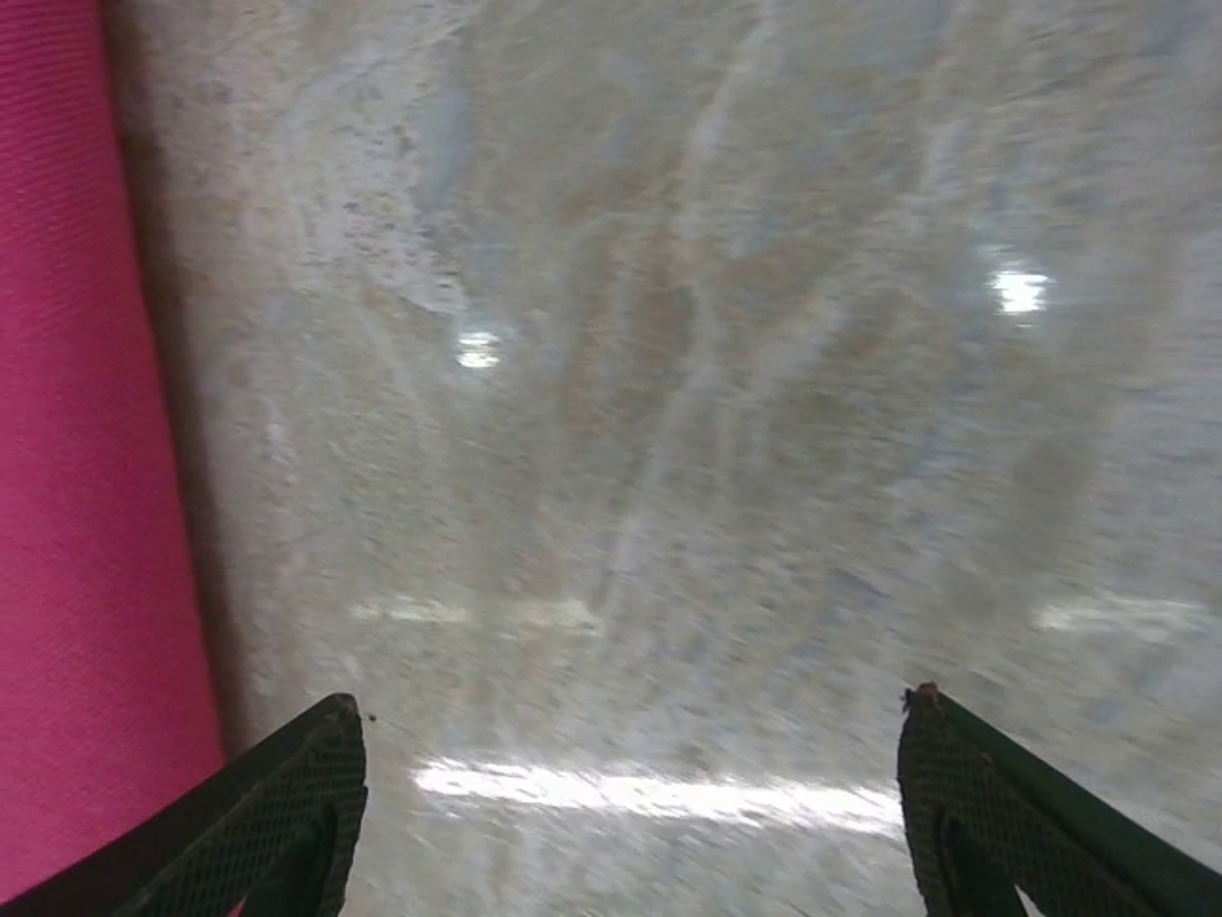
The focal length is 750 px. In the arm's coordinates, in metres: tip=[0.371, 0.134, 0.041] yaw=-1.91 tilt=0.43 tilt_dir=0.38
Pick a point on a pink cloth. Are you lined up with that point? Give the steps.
Pink cloth: at (107, 715)
Spot straight below the gripper: (689, 641)
Error right in the picture ~ -0.101 m
Error up in the picture ~ -0.015 m
Picture right, in the arm's axes = (cos(yaw), sin(yaw)) = (cos(-1.91), sin(-1.91)) = (-0.333, -0.943)
Picture up, in the arm's axes = (-sin(yaw), cos(yaw)) = (0.943, -0.333)
Move = error right * picture right + error up * picture up = -0.101 * (-0.333, -0.943) + (-0.015) * (0.943, -0.333) = (0.019, 0.100) m
Target = tip + move = (0.371, 0.134) + (0.019, 0.100) = (0.390, 0.234) m
Length of the move = sqrt(0.019**2 + 0.100**2) = 0.102 m
Lined up (within 0.02 m)? 0.102 >= 0.02, so no
